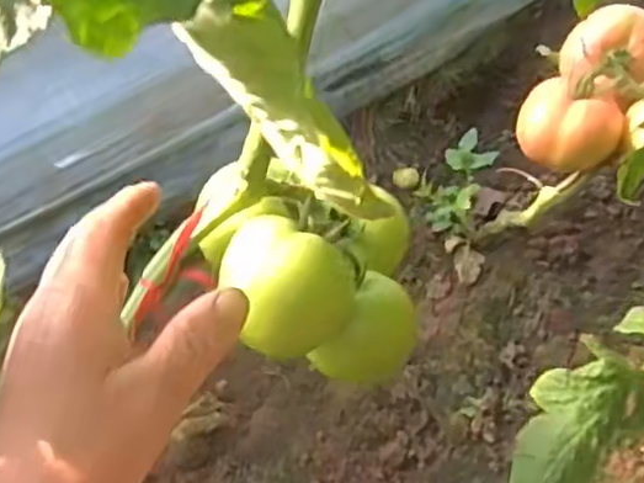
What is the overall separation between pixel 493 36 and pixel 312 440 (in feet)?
1.826

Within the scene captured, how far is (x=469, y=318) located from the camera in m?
0.890

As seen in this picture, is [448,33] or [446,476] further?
[448,33]

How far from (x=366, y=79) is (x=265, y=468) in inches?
18.06

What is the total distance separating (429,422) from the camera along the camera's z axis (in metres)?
0.840

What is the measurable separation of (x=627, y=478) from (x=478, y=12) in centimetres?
57.8

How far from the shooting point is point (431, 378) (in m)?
0.860

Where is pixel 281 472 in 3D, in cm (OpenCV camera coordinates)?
(-4.1, 23.2, 81.0)

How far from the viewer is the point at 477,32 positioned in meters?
1.020

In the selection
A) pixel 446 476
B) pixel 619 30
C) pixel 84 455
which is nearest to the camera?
pixel 84 455

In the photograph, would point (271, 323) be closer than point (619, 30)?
Yes

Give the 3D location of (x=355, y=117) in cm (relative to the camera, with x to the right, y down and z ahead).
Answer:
(4.0, -14.8, 96.7)

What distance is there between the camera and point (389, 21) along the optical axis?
3.133ft

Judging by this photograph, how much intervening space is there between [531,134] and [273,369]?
402mm

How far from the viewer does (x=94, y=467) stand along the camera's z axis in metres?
0.252

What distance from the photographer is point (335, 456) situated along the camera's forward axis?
0.817 metres

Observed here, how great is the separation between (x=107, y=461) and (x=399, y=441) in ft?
1.988

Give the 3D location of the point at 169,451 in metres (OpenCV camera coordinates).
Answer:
(-0.152, 0.210, 0.807)

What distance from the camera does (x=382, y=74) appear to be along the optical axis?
96.9 cm

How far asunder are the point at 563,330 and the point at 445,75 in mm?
348

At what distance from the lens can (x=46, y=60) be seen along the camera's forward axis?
32.05 inches

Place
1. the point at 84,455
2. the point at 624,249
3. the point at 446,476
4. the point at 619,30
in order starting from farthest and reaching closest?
1. the point at 624,249
2. the point at 446,476
3. the point at 619,30
4. the point at 84,455

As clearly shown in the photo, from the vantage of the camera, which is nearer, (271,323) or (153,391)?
(153,391)
